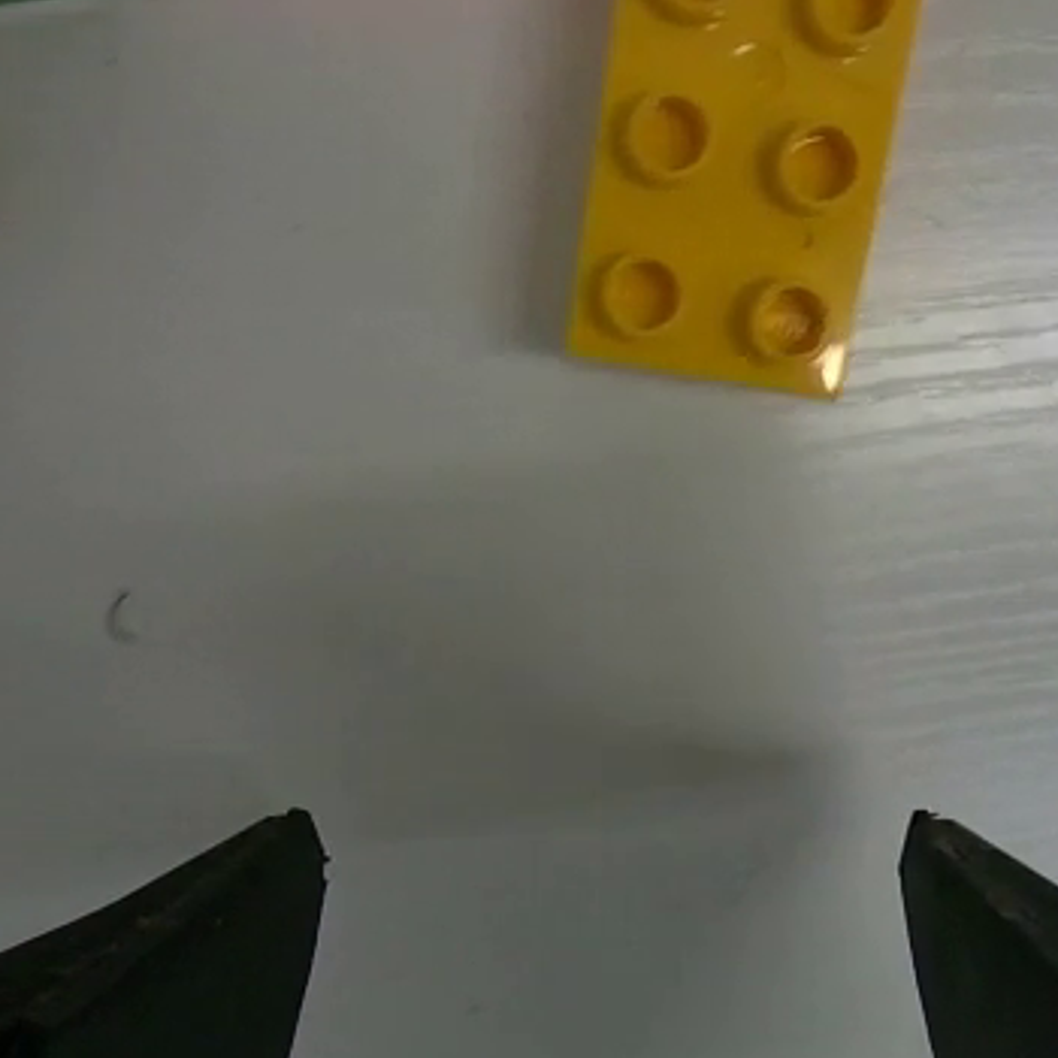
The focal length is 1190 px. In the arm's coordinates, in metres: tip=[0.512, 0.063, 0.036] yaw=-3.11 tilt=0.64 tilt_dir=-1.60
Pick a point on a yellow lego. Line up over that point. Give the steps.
Yellow lego: at (754, 89)
Spot straight below the gripper: (606, 800)
Gap right in the picture ~ 0.017 m
Gap up in the picture ~ 0.086 m
Picture right, in the arm's axes = (cos(yaw), sin(yaw)) = (cos(-3.11), sin(-3.11)) = (-1.000, -0.032)
Picture up, in the arm's axes = (-sin(yaw), cos(yaw)) = (0.032, -1.000)
Move = gap right * picture right + gap up * picture up = 0.017 * (-1.000, -0.032) + 0.086 * (0.032, -1.000) = (-0.014, -0.087) m
New position = tip + move = (0.512, 0.063) + (-0.014, -0.087) = (0.498, -0.024) m
Distance to move = sqrt((-0.014)**2 + (-0.087)**2) = 0.088 m
Lined up to begin with (within 0.02 m)? 0.088 >= 0.02, so no
